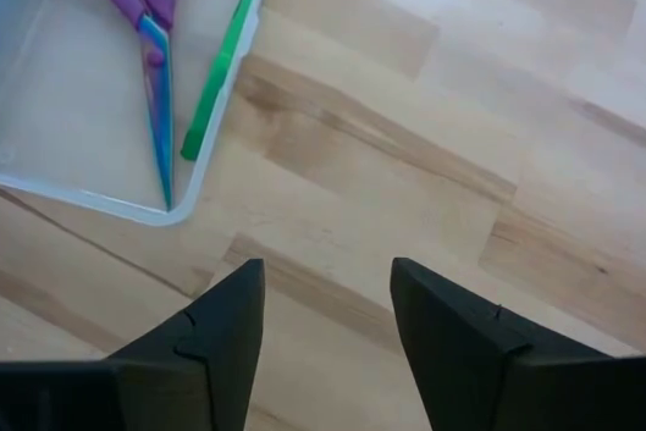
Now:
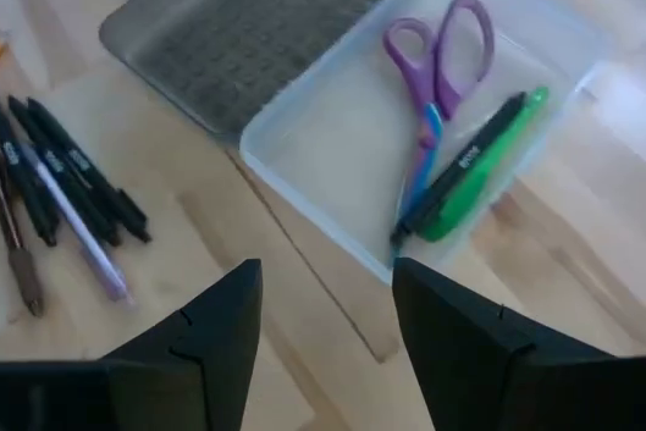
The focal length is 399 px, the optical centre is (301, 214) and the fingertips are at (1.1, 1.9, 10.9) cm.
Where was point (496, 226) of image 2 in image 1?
[258, 114]
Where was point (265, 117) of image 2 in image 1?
out of view
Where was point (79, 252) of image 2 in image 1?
out of view
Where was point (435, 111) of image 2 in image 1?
[151, 22]
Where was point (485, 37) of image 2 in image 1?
out of view
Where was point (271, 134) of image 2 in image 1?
out of view
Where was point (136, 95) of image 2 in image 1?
out of view
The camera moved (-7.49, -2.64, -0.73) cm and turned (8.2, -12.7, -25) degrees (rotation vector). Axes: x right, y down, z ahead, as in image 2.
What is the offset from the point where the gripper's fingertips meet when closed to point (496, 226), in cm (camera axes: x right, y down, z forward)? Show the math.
In image 1: (258, 114)
Lens distortion: small
Without the rotation = (258, 114) rotated by (-8.2, 12.7, 25) degrees = (378, 181)
Shift in x = 378 − 496 = -118 px
Pixels from centre = 378 − 301 = 77 px
Depth = (focal length × move right − pixels from centre × move ahead) ÷ shift = (399 × (-7.49) − 77 × (-0.73)) ÷ (-118) = (-2988.51 − (-56.21)) ÷ (-118) = -2932.3 ÷ (-118) = 24.9 cm
Right of the camera = (x − centre x) × depth ÷ focal length = (496 − 301) × 24.9 ÷ 399 = 12.2 cm
Down from the camera = (y − centre y) × depth ÷ focal length = (226 − 214) × 24.9 ÷ 399 = 0.7 cm
From the fingertips = (right, down, depth) − fingertips = (12.2, 0.7, 24.9) − (1.1, 1.9, 10.9) = (11.1, -1.2, 14.0) cm
Between the fingers? no
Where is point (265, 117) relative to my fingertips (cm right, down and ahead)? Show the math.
In image 1: out of view, so can't triangulate
Depth by eye ≈ 23.8 cm
Right of the camera = (x − centre x) × depth ÷ focal length = (265 − 301) × 23.8 ÷ 399 = -2.1 cm
Down from the camera = (y − centre y) × depth ÷ focal length = (117 − 214) × 23.8 ÷ 399 = -5.8 cm
From the fingertips = (right, down, depth) − fingertips = (-2.1, -5.8, 23.8) − (1.1, 1.9, 10.9) = (-3.2, -7.7, 12.9) cm
Between the fingers? no
